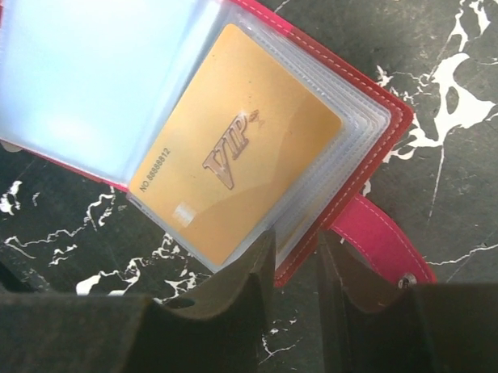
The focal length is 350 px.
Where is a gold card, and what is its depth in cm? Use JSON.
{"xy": [250, 127], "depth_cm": 13.3}
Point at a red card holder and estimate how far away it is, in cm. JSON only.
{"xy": [350, 216], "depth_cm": 14.9}
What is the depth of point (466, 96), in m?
0.13
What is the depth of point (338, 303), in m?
0.08
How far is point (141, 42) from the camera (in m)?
0.13
